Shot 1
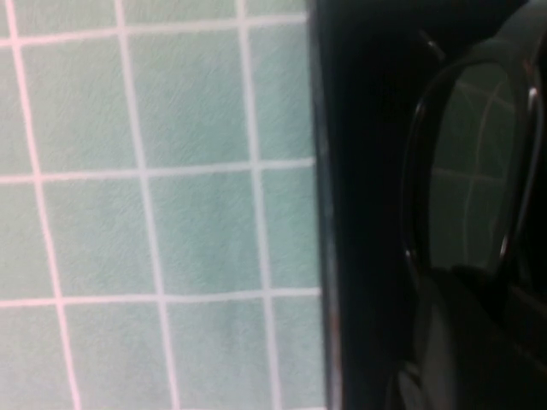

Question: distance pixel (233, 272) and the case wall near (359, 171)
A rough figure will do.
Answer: 3 inches

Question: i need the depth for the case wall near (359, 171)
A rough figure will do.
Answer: 8 inches

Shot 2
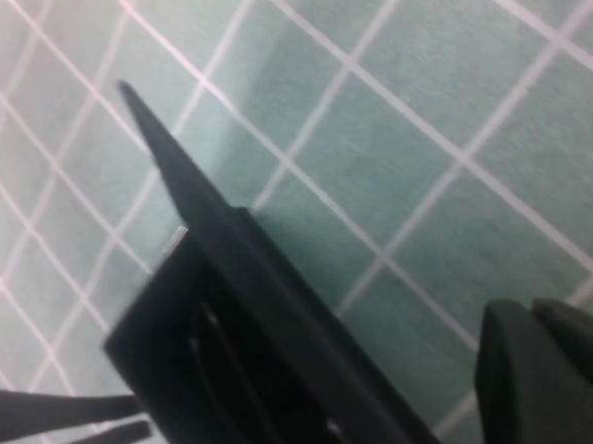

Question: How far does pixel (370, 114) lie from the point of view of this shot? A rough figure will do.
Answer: 8 inches

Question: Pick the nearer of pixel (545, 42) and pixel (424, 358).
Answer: pixel (545, 42)

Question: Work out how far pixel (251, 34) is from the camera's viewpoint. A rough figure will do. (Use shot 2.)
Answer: 9 inches

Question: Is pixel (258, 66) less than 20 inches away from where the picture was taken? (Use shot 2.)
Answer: yes

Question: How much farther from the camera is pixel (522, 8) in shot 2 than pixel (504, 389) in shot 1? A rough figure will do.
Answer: 4 inches

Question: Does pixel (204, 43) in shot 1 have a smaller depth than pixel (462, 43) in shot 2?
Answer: no

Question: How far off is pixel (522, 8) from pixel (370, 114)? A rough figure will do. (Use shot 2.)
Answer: 2 inches

